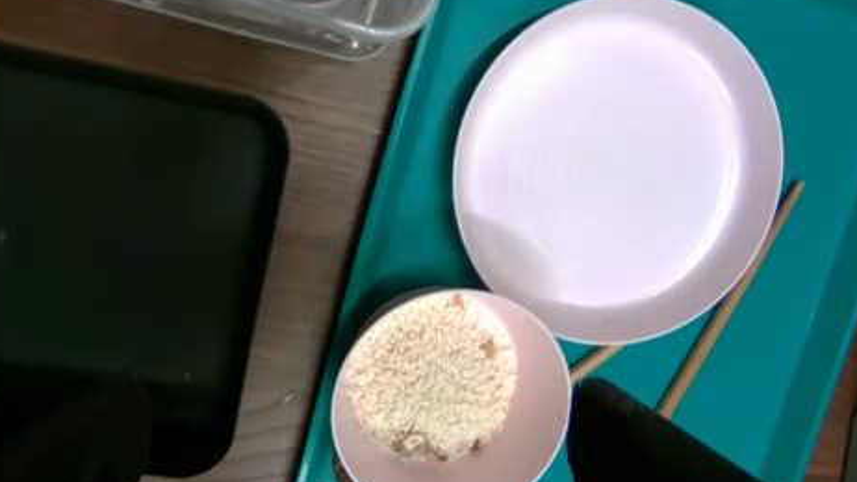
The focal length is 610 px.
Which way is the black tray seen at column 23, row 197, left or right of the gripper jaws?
left

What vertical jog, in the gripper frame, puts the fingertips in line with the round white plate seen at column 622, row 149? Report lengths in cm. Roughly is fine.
5 down

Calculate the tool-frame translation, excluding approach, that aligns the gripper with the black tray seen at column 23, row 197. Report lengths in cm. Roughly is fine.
17 left, 6 down

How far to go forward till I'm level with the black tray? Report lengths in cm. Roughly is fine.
19

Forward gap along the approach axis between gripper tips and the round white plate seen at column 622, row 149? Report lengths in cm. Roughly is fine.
24

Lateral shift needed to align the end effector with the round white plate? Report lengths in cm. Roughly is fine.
14 right

